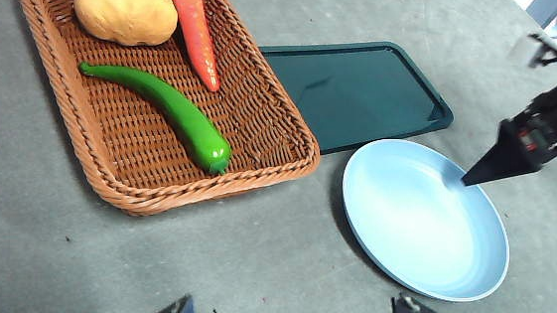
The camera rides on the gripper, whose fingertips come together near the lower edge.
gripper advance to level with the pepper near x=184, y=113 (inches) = 11.3
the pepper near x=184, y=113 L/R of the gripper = left
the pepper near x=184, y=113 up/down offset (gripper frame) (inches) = up by 0.8
